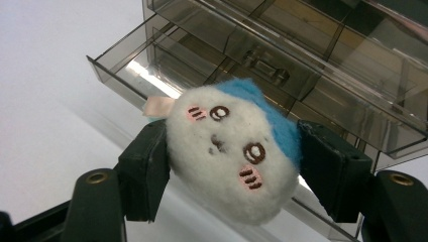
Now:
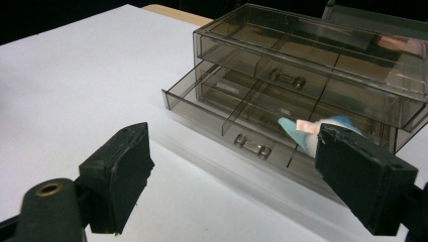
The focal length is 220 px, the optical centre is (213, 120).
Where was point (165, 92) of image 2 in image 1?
[92, 61]
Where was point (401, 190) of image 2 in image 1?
on the gripper
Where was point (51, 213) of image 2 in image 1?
on the gripper
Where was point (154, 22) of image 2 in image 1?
out of view
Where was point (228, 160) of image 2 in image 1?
hidden
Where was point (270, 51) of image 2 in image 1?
[247, 23]
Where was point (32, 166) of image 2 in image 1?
out of view
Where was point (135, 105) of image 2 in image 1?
[62, 62]
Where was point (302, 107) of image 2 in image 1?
[278, 102]
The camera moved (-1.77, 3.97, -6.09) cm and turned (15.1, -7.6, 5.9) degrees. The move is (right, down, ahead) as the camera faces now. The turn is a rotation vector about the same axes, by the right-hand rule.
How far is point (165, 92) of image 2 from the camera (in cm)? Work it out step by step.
Same point in image 1: (92, 61)
Lens distortion: small
Without the rotation = (92, 61) rotated by (-15.1, 7.6, -5.9) degrees = (128, 132)
Shift in y = 132 - 92 = 40 px
Pixels from centre = 132 - 120 = 12 px
Depth = (focal length · move down - pixels from centre · move ahead) / shift = (220 · 3.97 - 12 · (-6.09)) / 40 = (873.4 - (-73.08)) / 40 = 946.48 / 40 = 23.7 cm
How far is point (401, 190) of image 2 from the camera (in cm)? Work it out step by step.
Same point in image 1: it moves with the camera, so can't triangulate
Depth ≈ 6.3 cm
